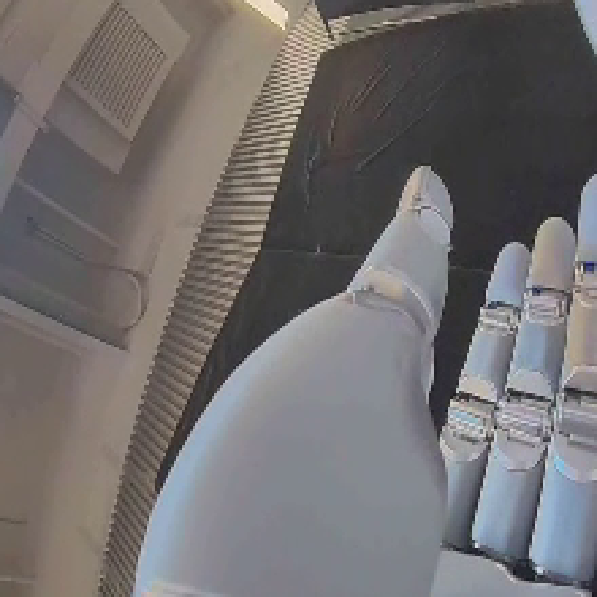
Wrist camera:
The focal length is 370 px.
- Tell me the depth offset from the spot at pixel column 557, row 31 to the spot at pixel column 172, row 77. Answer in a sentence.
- Relative to the spot at pixel column 557, row 31, the spot at pixel column 172, row 77 is further back by 1.45m.
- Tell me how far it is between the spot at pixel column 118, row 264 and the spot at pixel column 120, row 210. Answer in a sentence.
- distance from the spot at pixel column 118, row 264 to the spot at pixel column 120, row 210 is roughly 0.28m
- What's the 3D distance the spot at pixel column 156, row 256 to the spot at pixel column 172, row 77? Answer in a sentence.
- The estimated distance from the spot at pixel column 172, row 77 to the spot at pixel column 156, row 256 is 0.99m.
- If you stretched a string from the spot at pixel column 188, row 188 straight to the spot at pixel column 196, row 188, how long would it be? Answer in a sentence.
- A straight line from the spot at pixel column 188, row 188 to the spot at pixel column 196, row 188 would be 0.06m long.
